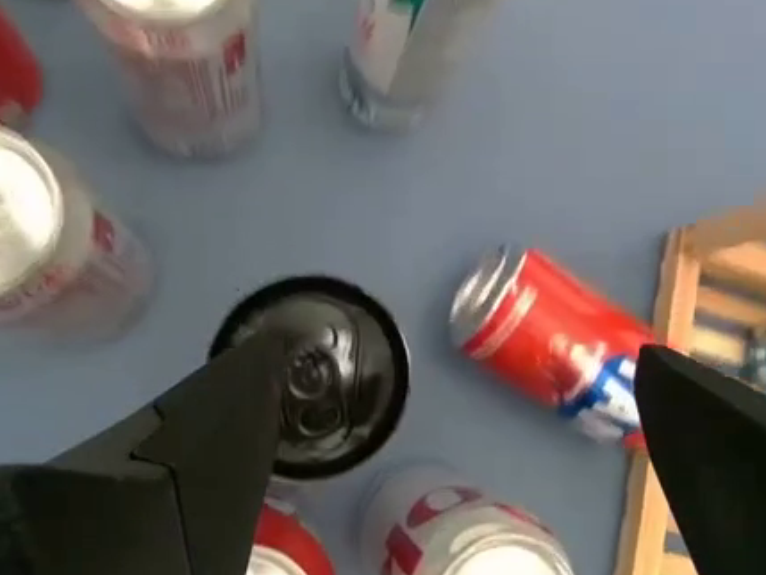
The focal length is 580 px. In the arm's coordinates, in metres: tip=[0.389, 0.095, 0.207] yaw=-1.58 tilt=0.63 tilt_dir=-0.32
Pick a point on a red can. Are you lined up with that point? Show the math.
Red can: at (559, 341)
Where the gripper would land if it went straight down: (406, 385)
Gap right in the image ≈ 0.098 m
Gap up in the image ≈ 0.027 m
Image right, in the arm's axes = (cos(yaw), sin(yaw)) = (cos(-1.58), sin(-1.58)) = (-0.009, -1.000)
Image up, in the arm's axes = (-sin(yaw), cos(yaw)) = (1.000, -0.009)
Move = gap right × image right + gap up × image up = 0.098 × (-0.009, -1.000) + 0.027 × (1.000, -0.009) = (0.026, -0.098) m
Target = tip + move = (0.389, 0.095) + (0.026, -0.098) = (0.415, -0.003) m
Length of the move = √(0.026² + (-0.098)²) = 0.101 m
Lined up (within 0.02 m)? 0.101 ≥ 0.02, so no
